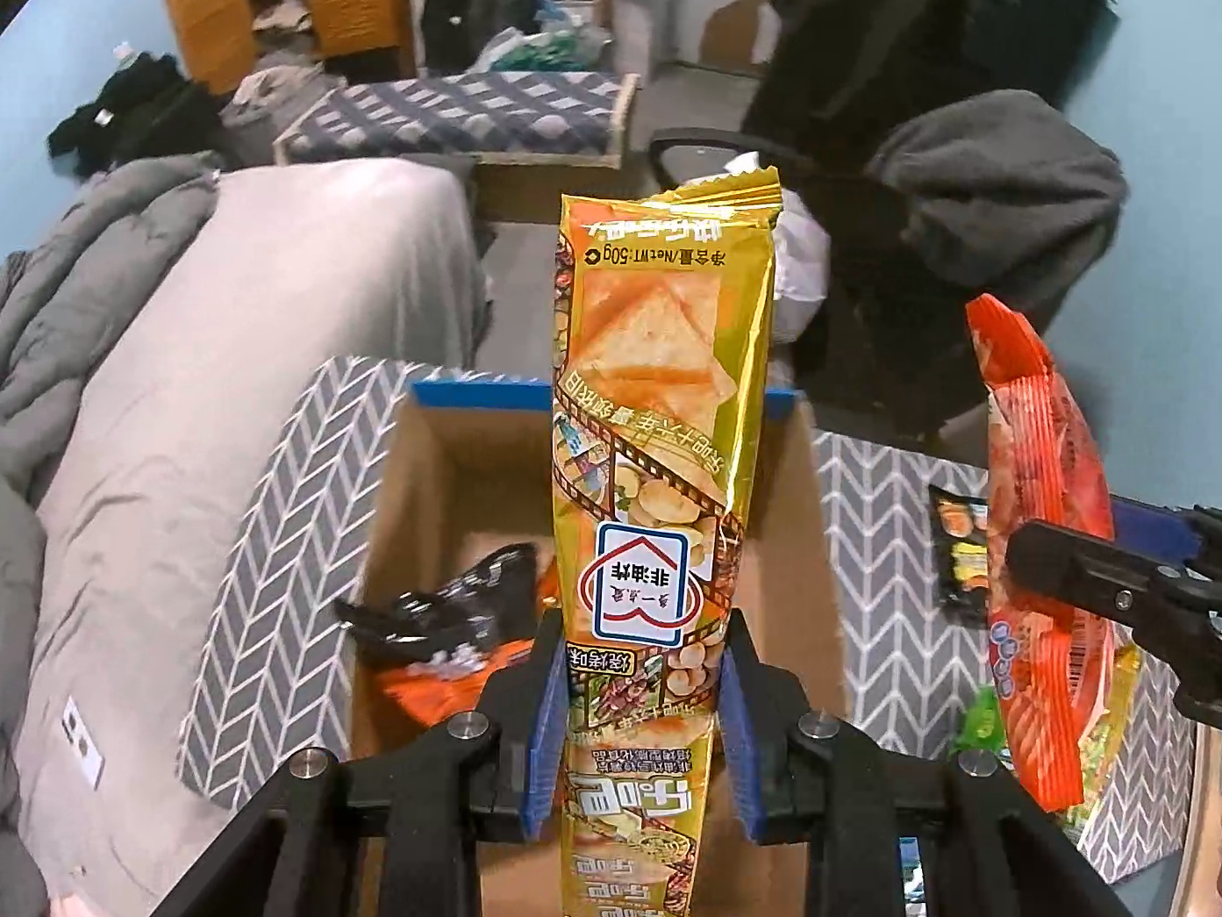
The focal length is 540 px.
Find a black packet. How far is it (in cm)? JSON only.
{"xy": [457, 605], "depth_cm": 23.5}
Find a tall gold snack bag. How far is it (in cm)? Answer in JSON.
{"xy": [660, 454], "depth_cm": 9.5}
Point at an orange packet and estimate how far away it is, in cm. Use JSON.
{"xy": [449, 682], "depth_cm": 21.1}
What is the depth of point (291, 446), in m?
0.371
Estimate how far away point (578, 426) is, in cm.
9.7
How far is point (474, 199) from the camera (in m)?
1.291
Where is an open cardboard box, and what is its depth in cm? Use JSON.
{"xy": [432, 472], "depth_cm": 31.5}
